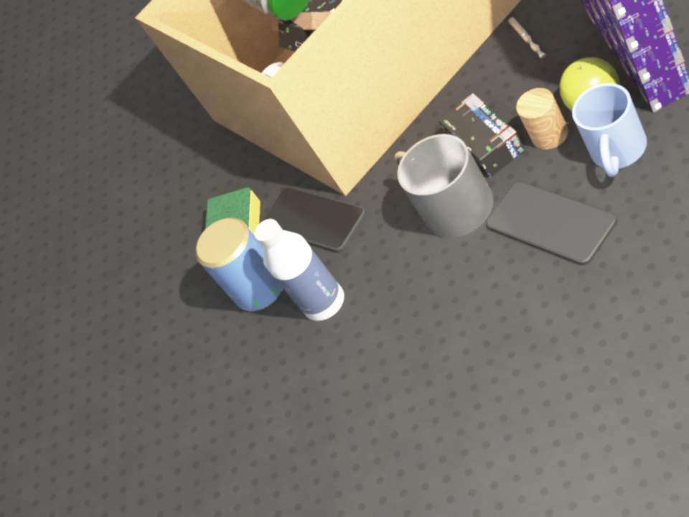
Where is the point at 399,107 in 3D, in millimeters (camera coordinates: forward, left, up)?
(1778, -72, 198)

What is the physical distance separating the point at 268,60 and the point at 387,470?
2.376 ft

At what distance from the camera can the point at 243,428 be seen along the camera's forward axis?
1.632 meters

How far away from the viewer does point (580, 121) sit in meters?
1.609

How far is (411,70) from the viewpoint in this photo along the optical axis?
1765mm

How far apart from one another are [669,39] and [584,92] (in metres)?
0.115

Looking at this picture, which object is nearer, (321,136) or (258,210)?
(321,136)

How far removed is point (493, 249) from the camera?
162.6cm

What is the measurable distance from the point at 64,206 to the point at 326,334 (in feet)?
1.808

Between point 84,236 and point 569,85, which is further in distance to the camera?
point 84,236

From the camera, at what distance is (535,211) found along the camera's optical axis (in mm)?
1621

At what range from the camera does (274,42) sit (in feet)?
6.486

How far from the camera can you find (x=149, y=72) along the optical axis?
82.91 inches

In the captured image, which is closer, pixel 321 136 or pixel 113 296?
pixel 321 136

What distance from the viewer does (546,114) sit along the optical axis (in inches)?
64.24

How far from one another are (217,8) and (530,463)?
81.0cm

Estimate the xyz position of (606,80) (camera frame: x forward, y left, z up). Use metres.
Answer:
(1.629, -0.315, 0.213)
